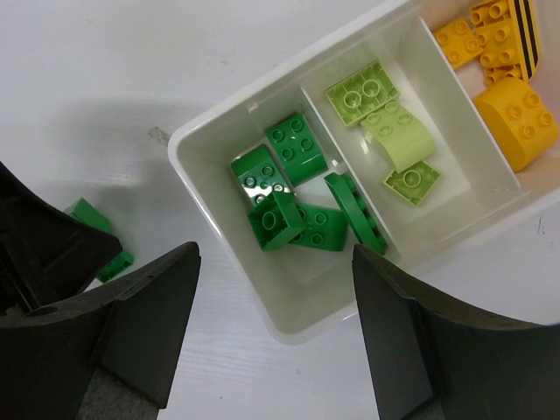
Does the long dark green lego at pixel [255, 170] lie on the left-hand or right-hand side of the gripper? Reply in plain English.
For the long dark green lego at pixel [255, 170], it's left.
aligned with the small dark green lego at pixel [292, 140] within 0.02 m?
No.
How far should the end effector advance along its axis to be level with the small dark green lego at pixel [292, 140] in meters? Reply in plain English.
Still 0.126 m.
Still short of the long dark green lego at pixel [255, 170] after the jaws advance 0.09 m straight ahead?
Yes.
